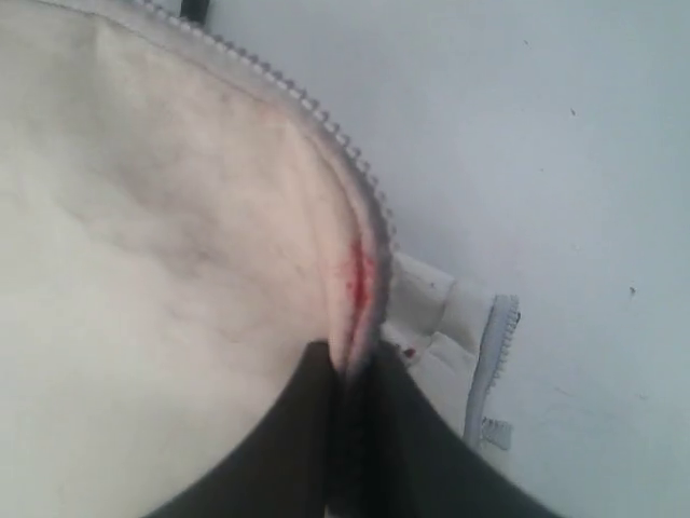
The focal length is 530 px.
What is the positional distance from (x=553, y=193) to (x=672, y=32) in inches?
5.71

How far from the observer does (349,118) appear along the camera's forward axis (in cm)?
32.6

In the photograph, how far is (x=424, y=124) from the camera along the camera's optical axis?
33.7cm

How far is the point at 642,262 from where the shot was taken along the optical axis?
34.3cm

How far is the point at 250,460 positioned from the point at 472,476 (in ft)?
0.097

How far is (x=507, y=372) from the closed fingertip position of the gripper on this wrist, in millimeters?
223

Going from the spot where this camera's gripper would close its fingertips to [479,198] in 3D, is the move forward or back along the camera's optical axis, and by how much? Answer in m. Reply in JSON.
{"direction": "forward", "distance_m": 0.215}

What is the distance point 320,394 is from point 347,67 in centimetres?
27.5

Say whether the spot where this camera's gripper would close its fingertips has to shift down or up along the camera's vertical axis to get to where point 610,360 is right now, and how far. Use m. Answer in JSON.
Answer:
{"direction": "down", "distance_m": 0.045}

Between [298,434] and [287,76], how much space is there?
274 millimetres

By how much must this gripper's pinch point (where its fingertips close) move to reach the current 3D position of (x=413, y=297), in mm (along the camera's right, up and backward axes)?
(39, -4, -185)

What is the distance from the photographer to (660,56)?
365 millimetres

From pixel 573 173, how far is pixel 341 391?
0.301 m

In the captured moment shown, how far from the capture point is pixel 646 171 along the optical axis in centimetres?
35.3

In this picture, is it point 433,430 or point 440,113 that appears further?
point 440,113

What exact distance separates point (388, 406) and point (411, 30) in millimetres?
306

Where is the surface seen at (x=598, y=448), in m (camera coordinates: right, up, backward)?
(0.151, -0.126, -0.317)

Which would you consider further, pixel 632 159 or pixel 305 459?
pixel 632 159

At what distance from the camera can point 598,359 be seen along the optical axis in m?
0.328

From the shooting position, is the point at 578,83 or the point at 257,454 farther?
the point at 578,83

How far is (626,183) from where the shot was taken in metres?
0.350

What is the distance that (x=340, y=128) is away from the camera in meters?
0.320

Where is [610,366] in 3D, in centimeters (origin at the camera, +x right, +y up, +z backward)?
(16.4, -8.0, -32.8)

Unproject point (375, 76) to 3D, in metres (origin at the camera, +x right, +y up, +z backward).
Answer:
(0.021, 0.100, -0.335)

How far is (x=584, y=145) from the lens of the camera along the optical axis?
351 millimetres
